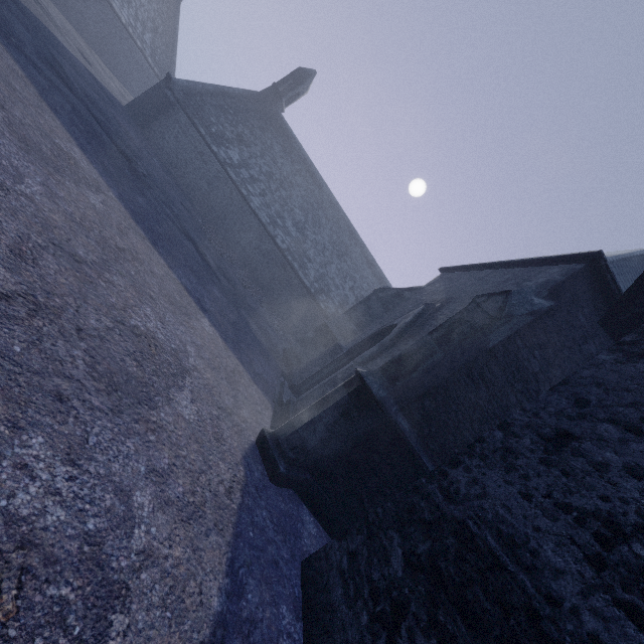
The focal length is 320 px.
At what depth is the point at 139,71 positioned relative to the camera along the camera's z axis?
26797 millimetres

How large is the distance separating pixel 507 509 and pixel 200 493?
3.51 m

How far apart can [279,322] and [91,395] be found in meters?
14.4

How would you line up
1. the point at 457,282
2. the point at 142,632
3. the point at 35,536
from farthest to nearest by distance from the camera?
the point at 457,282, the point at 142,632, the point at 35,536

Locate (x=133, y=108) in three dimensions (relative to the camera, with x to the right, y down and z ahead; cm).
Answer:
(-1095, -1241, 1869)

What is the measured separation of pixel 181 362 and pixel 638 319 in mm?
8366

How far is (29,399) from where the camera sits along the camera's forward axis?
260 centimetres

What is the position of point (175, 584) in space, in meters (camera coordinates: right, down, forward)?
(-1.25, 2.24, 2.75)

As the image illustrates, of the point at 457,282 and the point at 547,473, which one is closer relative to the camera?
the point at 547,473

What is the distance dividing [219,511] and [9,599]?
2.27 m

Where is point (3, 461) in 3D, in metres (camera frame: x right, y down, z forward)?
(-2.14, 0.94, 2.17)

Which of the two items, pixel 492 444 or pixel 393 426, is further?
pixel 393 426

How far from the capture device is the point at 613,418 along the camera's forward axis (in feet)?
12.5

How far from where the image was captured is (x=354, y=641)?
3.41 metres

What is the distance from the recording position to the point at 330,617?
3803 millimetres

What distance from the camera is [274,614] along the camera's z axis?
3.61 m

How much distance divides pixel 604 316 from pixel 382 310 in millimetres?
7290

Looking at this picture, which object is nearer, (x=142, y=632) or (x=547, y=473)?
(x=142, y=632)

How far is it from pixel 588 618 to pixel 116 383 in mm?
4809

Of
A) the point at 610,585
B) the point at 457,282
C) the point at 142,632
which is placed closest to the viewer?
the point at 142,632

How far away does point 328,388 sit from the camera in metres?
8.36

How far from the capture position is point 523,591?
2.90m

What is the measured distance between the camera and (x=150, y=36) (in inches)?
1022
